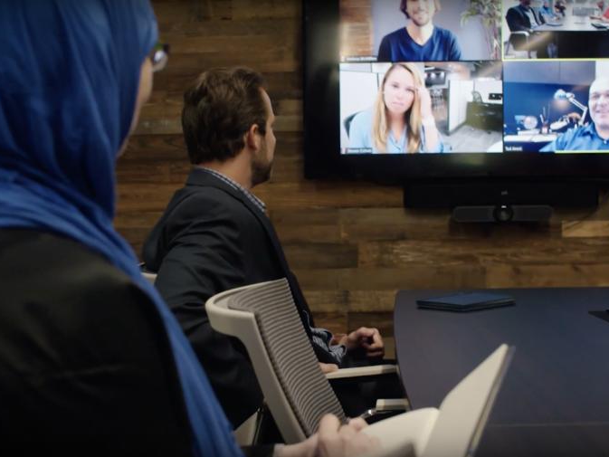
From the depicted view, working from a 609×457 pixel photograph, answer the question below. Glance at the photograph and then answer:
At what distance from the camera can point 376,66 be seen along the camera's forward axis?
377cm

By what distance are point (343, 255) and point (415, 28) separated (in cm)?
120

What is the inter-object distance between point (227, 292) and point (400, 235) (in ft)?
8.42

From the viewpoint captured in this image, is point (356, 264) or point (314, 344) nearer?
point (314, 344)

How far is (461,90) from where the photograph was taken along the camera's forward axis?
3.77 meters

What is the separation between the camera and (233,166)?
2.35 meters

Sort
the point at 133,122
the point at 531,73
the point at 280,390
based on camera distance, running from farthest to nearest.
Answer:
the point at 531,73 → the point at 280,390 → the point at 133,122

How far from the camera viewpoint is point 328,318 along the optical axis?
155 inches

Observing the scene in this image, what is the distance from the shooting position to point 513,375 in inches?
56.9

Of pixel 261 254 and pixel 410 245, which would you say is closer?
pixel 261 254

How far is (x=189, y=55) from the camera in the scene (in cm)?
387

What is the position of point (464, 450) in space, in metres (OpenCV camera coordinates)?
(0.15, 0.21, 0.72)

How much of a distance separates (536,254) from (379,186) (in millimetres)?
883

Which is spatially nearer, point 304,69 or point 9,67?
point 9,67

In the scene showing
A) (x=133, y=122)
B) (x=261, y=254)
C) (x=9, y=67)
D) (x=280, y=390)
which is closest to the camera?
(x=9, y=67)

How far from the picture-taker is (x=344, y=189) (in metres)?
3.88

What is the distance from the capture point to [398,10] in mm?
3751

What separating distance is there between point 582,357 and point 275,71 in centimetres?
260

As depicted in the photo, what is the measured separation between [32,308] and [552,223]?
141 inches

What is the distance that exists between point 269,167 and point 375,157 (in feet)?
4.63

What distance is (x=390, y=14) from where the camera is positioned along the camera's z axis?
12.3 ft

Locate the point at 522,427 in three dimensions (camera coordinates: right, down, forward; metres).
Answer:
(0.33, 0.30, 1.14)

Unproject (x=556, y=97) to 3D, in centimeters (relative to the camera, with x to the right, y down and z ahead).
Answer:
(126, -65, 377)
